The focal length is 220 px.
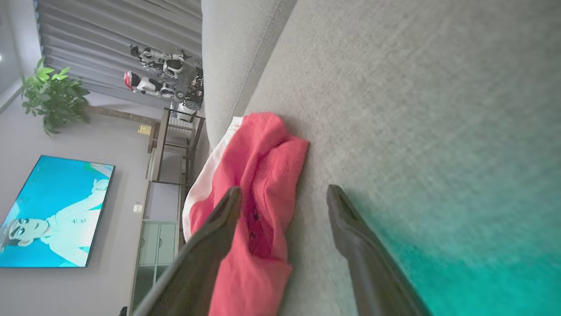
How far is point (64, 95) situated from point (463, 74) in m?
3.727

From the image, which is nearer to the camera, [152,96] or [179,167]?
[179,167]

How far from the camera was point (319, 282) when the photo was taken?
0.107 meters

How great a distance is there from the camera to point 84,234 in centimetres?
197.9

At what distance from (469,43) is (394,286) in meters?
0.078

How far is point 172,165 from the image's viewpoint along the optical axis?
2631 mm

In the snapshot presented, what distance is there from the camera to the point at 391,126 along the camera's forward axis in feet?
0.278

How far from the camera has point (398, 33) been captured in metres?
0.088

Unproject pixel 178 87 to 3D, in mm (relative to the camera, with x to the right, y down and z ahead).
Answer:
(-1410, -1218, 2944)

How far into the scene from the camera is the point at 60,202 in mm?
2039

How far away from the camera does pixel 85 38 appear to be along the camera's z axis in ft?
8.903

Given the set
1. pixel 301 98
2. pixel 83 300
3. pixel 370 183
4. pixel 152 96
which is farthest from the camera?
pixel 152 96

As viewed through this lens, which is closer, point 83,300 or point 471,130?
point 471,130

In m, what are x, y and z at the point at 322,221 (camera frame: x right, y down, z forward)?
(0.021, 0.023, 0.111)

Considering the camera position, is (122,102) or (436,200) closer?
(436,200)

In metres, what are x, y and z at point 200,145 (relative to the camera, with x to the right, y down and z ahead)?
(-0.925, -0.349, 2.488)

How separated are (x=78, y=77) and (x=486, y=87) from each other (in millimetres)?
4405

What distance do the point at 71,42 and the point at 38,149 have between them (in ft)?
5.037

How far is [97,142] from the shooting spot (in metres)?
2.686

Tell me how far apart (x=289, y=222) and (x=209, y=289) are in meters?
0.066

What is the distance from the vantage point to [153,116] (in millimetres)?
3375

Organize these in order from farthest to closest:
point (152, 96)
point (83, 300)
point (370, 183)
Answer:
point (152, 96) > point (83, 300) > point (370, 183)

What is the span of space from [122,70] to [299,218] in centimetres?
410.0
